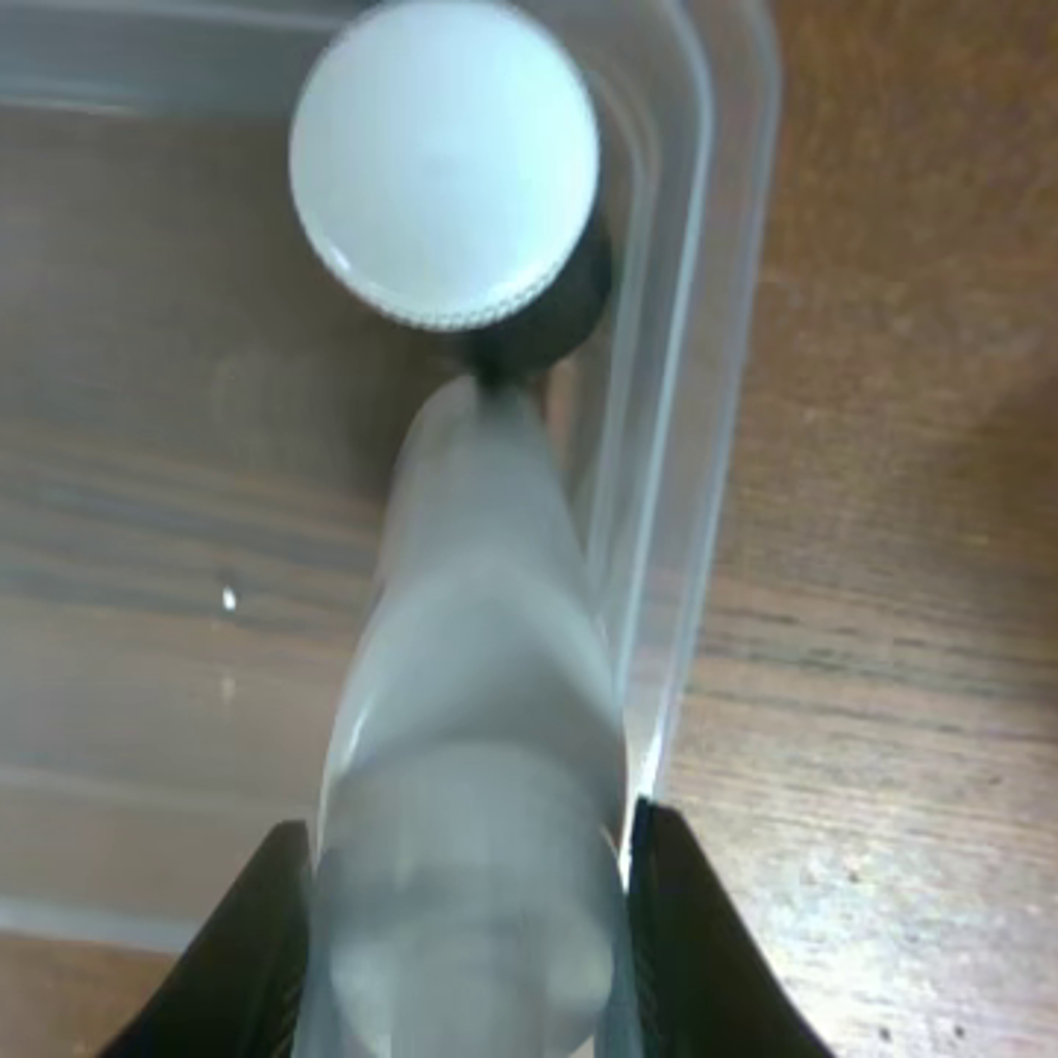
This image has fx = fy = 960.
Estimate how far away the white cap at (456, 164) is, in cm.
8.5
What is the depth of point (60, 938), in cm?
25.1
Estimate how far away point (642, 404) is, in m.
0.207
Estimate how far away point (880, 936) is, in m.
0.232
